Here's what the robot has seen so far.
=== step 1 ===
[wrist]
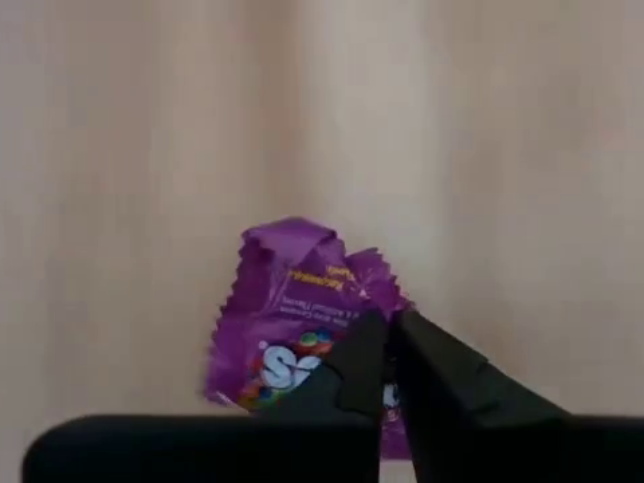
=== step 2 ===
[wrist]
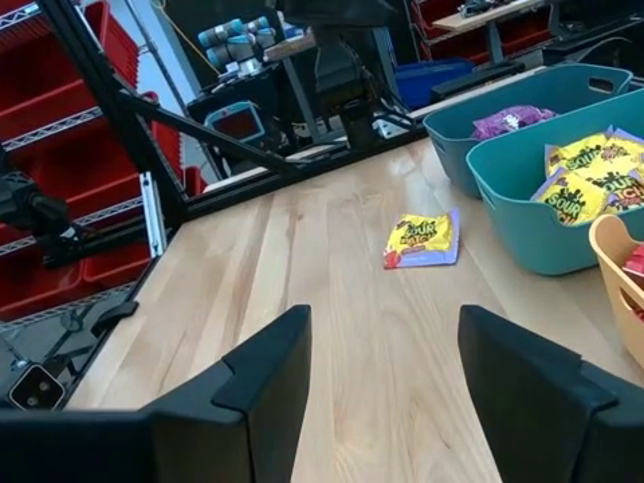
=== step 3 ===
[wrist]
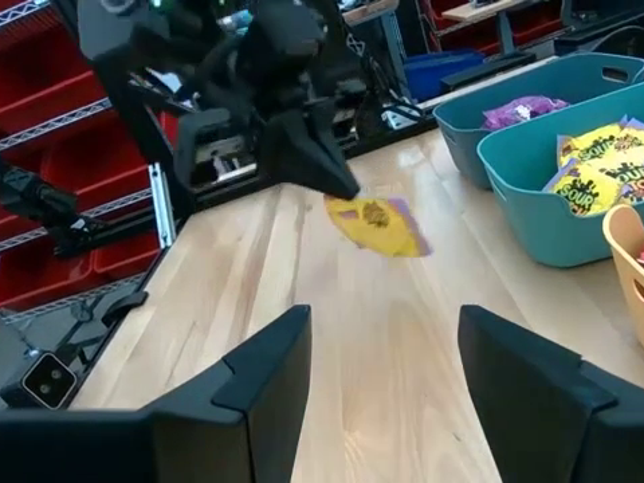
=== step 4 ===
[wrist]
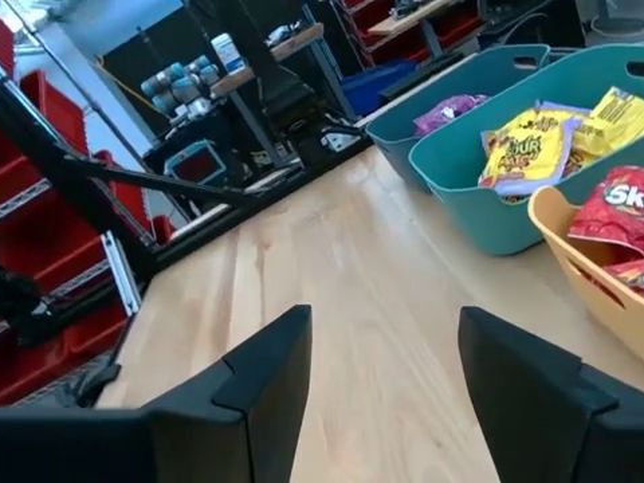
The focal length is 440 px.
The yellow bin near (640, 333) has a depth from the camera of 0.19 meters.
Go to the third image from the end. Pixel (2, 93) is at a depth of 1.64 meters.
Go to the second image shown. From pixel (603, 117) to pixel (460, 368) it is 0.28 meters.
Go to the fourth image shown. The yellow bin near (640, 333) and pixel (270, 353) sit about 0.19 meters from each other.
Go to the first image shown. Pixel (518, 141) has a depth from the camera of 0.13 meters.
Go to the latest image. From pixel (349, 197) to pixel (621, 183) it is 0.39 meters.
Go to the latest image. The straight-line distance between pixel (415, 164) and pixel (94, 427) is 0.39 meters.
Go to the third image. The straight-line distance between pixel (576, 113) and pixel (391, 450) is 0.34 meters.
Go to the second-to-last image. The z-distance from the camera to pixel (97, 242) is 0.92 meters.
